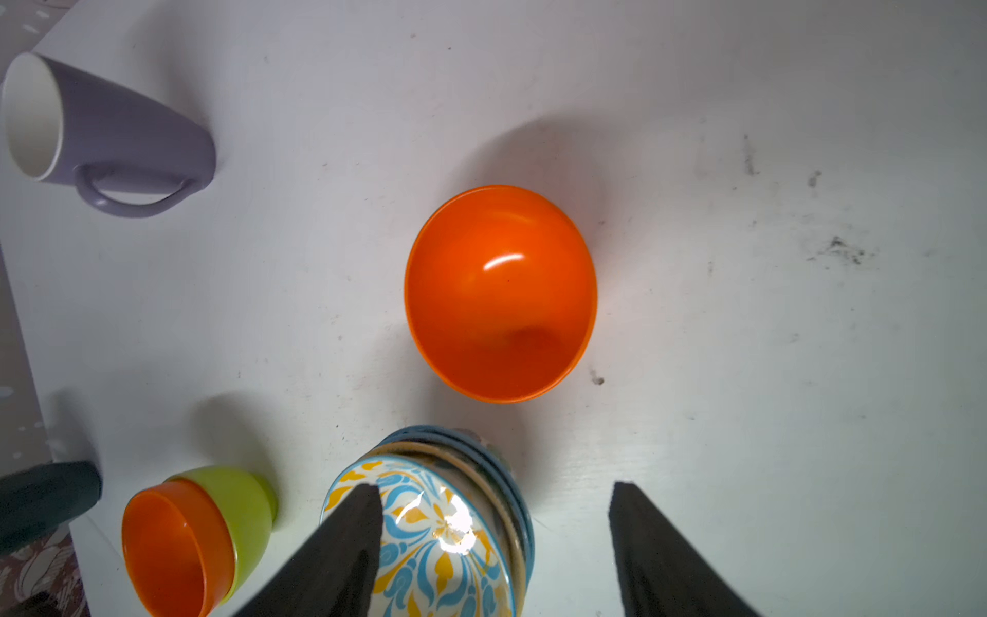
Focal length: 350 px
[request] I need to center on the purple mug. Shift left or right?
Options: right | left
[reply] left
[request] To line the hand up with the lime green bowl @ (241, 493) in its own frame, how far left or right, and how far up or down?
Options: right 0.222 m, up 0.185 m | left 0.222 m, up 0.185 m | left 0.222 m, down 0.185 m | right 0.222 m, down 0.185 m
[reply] left 0.222 m, down 0.185 m
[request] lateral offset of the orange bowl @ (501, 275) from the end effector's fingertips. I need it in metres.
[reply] right 0.004 m
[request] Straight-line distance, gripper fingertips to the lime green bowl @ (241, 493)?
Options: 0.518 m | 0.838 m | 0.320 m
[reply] 0.320 m
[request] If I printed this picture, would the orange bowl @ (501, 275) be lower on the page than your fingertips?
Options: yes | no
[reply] no
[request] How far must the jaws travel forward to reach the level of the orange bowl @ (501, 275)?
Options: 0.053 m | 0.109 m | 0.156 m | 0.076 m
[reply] 0.156 m
